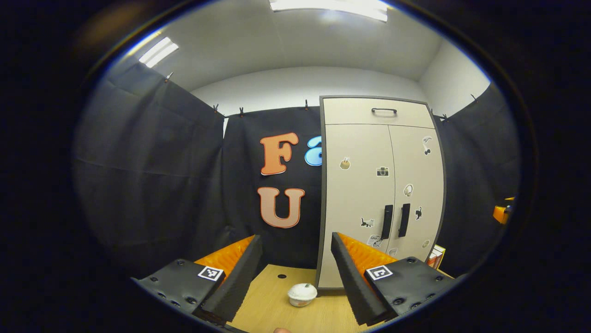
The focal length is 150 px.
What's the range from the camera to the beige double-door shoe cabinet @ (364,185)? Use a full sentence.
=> Along the camera's viewing axis, the beige double-door shoe cabinet @ (364,185) is 19.0 in out.
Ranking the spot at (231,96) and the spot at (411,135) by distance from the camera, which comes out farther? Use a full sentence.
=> Checking the spot at (231,96) against the spot at (411,135), the farther from the camera turns out to be the spot at (231,96).
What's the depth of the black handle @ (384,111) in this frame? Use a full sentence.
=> The distance from the camera to the black handle @ (384,111) is 19.8 in.
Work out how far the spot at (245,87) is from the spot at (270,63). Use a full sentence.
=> The actual distance between the spot at (245,87) and the spot at (270,63) is close to 25.7 in.
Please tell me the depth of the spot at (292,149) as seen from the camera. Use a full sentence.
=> From the lens, the spot at (292,149) is about 41.4 in away.
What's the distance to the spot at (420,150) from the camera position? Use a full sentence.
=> The camera is separated from the spot at (420,150) by 17.2 in.
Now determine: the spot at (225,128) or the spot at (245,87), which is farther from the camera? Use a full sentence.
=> Looking at the spot at (225,128) and the spot at (245,87), the one further back is the spot at (245,87).
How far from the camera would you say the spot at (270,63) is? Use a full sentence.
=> From the viewpoint of this photo, the spot at (270,63) is 72.6 in away.
